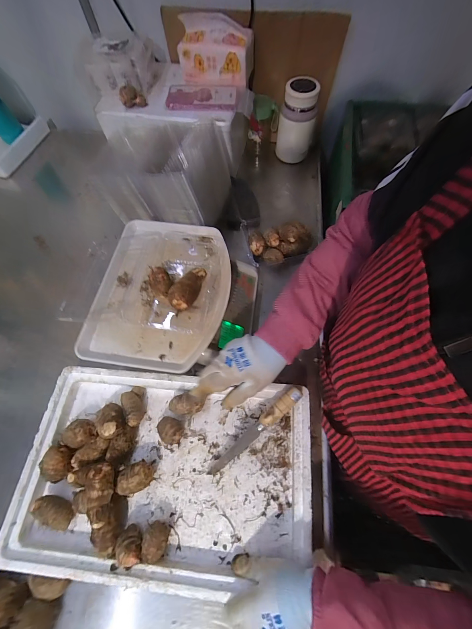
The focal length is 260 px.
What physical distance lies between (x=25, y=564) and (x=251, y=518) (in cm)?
33.8

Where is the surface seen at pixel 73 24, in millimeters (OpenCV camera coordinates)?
(-448, -801, 723)

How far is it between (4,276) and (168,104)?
59.4 centimetres

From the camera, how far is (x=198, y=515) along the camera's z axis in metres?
0.424

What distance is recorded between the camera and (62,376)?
0.501 meters

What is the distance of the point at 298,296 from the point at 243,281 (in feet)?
0.706

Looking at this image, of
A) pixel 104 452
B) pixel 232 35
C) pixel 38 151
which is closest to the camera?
pixel 104 452

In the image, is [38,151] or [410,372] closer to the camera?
[410,372]

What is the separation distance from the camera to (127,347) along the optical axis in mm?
442

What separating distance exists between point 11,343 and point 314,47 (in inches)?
38.74

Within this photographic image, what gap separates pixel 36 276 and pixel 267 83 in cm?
79.6

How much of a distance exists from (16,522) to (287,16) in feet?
3.579

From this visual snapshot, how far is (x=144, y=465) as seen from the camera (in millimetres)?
429

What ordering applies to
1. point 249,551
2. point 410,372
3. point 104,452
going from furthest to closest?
point 104,452 > point 249,551 > point 410,372

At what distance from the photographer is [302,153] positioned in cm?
78.6

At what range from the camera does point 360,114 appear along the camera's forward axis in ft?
2.273

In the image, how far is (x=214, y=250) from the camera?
51.8cm

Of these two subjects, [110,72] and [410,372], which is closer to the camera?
[410,372]

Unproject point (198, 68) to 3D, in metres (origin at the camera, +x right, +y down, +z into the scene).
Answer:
(-0.089, -0.590, 0.628)

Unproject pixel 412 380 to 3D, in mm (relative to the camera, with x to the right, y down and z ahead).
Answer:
(132, 50, 196)

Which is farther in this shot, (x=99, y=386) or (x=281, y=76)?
(x=281, y=76)

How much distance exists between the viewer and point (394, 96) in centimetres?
80.3

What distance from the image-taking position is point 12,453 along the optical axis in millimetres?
499
